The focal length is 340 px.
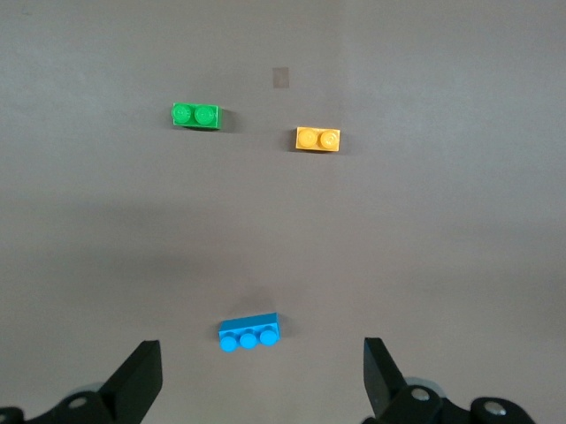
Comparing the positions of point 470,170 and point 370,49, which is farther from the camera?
point 470,170

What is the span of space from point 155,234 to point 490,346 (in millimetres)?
610

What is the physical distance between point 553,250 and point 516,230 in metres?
0.077

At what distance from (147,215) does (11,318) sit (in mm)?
296

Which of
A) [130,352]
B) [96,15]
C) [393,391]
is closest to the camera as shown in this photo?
[393,391]

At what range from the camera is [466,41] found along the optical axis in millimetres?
510

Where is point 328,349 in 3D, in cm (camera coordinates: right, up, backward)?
(7.5, -23.3, -59.6)

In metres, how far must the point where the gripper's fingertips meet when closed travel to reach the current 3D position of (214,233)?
0.406

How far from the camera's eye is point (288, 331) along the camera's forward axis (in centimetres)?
58.9

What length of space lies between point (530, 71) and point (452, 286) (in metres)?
0.359

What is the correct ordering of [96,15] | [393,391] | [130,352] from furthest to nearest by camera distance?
1. [130,352]
2. [96,15]
3. [393,391]

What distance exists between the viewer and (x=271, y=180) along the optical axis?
0.542 metres

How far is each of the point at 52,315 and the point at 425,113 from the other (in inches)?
27.33

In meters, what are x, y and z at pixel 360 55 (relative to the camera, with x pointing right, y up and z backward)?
(0.112, 0.241, -0.510)

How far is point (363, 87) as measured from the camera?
0.519 metres

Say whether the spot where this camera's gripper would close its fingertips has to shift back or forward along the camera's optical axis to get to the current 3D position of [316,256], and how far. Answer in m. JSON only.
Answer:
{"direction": "forward", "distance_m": 0.401}

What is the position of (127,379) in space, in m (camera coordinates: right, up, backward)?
(-0.055, -0.057, -0.119)

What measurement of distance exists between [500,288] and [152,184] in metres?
0.606

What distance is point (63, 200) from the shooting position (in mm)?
539

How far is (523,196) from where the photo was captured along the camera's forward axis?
55.4 cm

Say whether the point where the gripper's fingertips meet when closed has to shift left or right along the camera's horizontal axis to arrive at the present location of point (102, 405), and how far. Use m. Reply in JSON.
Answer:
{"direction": "left", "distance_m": 0.046}

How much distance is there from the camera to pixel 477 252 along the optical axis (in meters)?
0.570

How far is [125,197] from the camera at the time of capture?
0.541 metres

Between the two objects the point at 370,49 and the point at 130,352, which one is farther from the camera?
the point at 130,352

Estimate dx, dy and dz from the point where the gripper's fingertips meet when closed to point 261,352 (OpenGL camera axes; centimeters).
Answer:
(-3.2, -17.5, -43.0)

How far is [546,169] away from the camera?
0.547 metres

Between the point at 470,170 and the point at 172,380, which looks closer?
the point at 470,170
